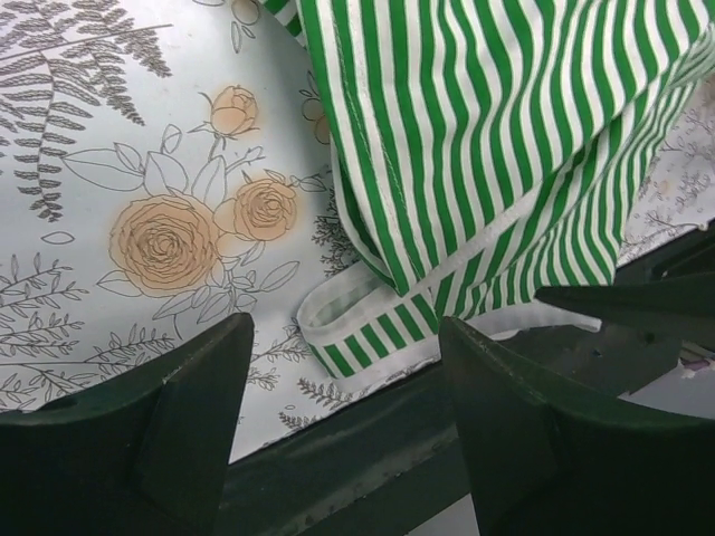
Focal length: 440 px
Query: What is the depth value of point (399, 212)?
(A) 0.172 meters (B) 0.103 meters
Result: A
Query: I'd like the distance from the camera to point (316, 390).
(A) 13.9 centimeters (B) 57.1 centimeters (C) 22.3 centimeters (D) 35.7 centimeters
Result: C
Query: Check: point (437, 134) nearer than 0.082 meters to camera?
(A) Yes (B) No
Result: B
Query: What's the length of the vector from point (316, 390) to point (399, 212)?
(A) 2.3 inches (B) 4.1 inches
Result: B
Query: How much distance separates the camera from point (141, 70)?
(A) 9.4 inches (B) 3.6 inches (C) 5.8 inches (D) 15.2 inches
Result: C
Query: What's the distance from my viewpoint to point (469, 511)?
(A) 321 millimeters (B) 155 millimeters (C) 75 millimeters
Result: A
